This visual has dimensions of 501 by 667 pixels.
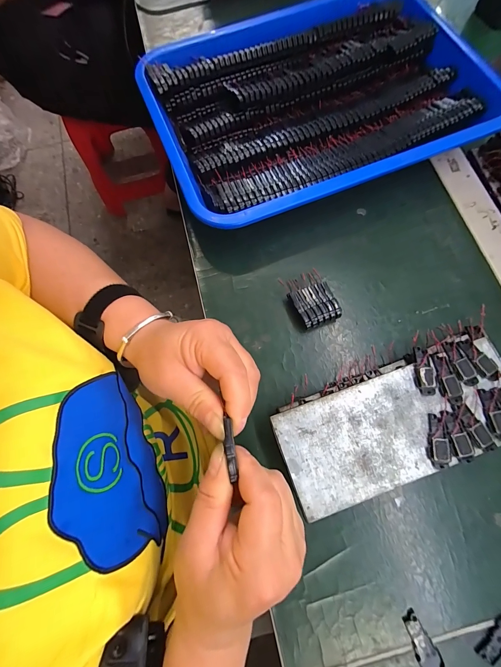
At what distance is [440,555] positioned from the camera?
24.1 centimetres

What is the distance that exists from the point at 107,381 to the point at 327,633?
249mm

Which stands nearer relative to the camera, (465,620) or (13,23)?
(465,620)

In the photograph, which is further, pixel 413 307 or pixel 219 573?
pixel 413 307

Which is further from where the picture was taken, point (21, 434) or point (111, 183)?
point (111, 183)

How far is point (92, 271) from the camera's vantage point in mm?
273

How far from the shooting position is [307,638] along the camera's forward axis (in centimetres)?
22.8

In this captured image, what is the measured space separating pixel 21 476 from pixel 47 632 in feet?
0.26

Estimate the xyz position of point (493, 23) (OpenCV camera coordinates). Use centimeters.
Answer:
(33.7, -43.2, 39.6)

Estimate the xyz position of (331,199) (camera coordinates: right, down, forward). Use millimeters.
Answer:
(90, -150, 321)

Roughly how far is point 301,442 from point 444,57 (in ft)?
1.50

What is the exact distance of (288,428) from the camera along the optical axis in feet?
0.78

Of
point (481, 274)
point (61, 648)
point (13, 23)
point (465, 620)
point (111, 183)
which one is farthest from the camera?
point (111, 183)

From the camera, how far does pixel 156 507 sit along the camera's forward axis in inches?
9.31

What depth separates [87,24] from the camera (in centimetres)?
65.1

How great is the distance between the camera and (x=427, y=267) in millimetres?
302

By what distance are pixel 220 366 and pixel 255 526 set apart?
0.09 meters

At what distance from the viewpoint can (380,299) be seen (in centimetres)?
29.5

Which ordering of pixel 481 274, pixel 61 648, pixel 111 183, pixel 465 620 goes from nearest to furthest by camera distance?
pixel 61 648 < pixel 465 620 < pixel 481 274 < pixel 111 183

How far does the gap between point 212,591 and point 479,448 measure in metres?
0.21

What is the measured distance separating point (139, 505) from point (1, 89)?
93.80 inches

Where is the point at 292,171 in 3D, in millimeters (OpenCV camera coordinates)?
(43, -169, 298)

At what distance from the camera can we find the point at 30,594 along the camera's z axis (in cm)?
16.1
